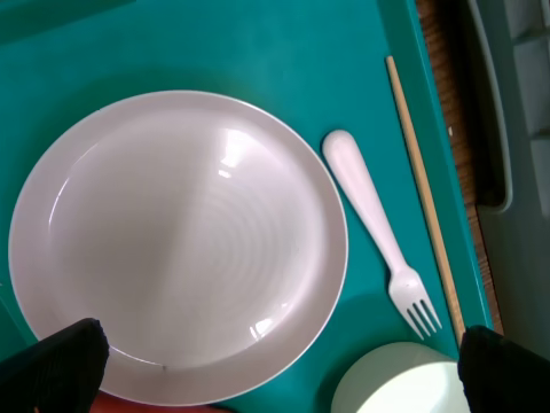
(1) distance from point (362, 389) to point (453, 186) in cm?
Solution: 14.3 centimetres
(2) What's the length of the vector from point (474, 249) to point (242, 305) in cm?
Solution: 16.4 centimetres
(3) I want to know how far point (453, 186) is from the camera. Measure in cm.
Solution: 23.9 centimetres
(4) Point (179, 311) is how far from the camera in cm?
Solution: 23.5 centimetres
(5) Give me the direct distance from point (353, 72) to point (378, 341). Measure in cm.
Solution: 18.6 centimetres
